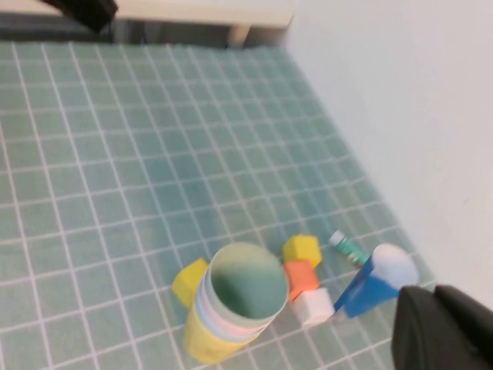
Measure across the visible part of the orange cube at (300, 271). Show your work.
True span ~ 3.9 cm
Opposite edges: (299, 260), (303, 291)
Apparent span = sqrt((303 - 299)**2 + (291 - 260)**2) = 31 px
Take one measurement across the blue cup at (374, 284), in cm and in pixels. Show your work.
True span ~ 4.7 cm
Opposite edges: (358, 272), (393, 298)
Apparent span = sqrt((393 - 358)**2 + (298 - 272)**2) = 44 px
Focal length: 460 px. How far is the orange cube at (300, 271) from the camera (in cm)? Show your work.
Depth = focal length * true span / apparent span = 460 * 3.9 / 31 = 57.9 cm
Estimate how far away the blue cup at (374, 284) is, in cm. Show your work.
Depth = focal length * true span / apparent span = 460 * 4.7 / 44 = 49.1 cm
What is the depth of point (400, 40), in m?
0.725
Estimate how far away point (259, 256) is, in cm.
45.0
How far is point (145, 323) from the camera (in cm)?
51.0
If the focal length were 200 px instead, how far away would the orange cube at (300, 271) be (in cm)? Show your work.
Depth = focal length * true span / apparent span = 200 * 3.9 / 31 = 25.2 cm
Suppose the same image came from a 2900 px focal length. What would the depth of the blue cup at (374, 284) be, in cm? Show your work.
Depth = focal length * true span / apparent span = 2900 * 4.7 / 44 = 309.8 cm
